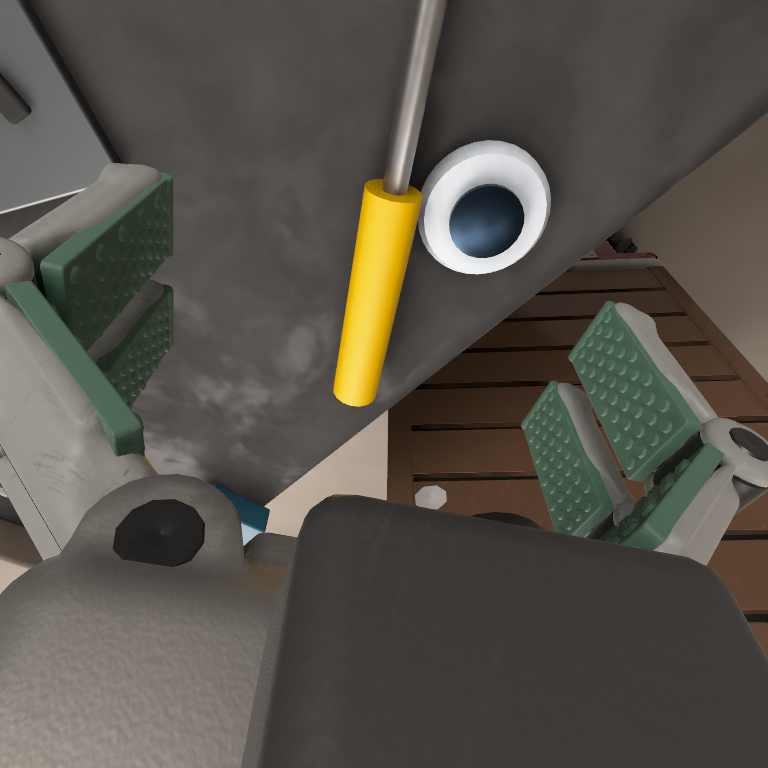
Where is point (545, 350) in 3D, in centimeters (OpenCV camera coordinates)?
(24.3, -5.0, 71.8)

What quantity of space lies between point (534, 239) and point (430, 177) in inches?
2.44

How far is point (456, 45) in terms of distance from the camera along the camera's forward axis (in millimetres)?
198

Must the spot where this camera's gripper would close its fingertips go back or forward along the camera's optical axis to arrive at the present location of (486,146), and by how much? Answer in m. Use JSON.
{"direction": "forward", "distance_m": 0.083}

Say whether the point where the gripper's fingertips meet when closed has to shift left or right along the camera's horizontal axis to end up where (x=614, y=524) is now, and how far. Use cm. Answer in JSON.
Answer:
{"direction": "right", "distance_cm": 5.6}

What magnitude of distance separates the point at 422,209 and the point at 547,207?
0.201 ft

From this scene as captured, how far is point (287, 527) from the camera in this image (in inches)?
69.12

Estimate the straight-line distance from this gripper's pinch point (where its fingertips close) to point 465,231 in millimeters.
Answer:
119

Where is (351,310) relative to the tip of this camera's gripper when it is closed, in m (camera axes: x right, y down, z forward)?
(-0.016, -0.022, 0.123)

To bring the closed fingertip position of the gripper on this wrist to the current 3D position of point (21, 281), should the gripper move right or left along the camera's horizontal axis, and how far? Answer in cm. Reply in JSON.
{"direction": "left", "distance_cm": 5.3}

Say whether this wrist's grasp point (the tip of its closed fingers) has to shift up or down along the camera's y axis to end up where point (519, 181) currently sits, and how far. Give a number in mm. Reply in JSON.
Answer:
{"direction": "up", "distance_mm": 77}

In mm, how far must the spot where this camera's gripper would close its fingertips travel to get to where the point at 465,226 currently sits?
119

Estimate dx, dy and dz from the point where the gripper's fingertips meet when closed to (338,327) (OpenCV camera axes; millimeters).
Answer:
(-27, -17, 158)

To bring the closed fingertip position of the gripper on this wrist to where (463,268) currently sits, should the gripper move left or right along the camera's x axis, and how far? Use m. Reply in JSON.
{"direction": "right", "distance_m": 0.044}

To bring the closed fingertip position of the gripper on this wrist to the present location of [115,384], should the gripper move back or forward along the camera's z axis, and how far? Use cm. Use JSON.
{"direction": "back", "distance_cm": 2.9}

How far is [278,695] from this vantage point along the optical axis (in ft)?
0.074

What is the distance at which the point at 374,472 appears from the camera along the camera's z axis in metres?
1.534

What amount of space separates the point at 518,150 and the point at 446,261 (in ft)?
0.200

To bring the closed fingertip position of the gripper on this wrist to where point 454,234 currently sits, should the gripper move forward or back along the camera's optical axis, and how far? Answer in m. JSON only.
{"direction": "forward", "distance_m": 0.099}

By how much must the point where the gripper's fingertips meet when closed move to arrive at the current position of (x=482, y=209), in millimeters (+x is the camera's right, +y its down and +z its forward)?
(48, -65, 89)
